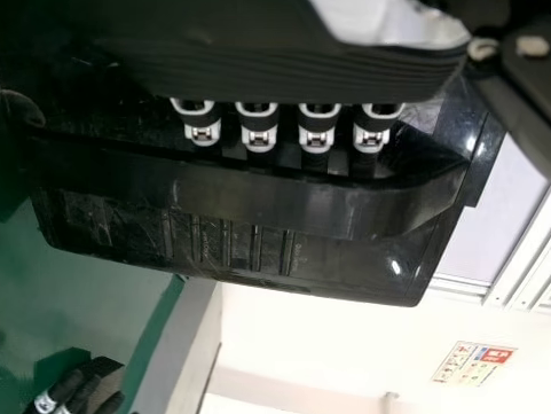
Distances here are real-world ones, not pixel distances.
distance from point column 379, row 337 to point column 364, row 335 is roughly 1.4 in
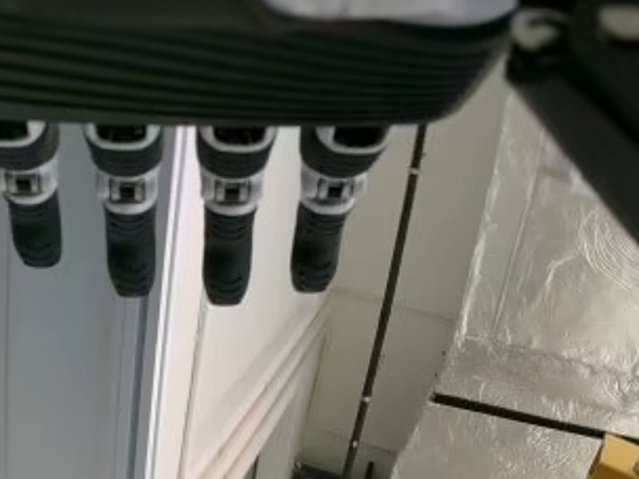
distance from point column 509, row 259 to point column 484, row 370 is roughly 14.0 in
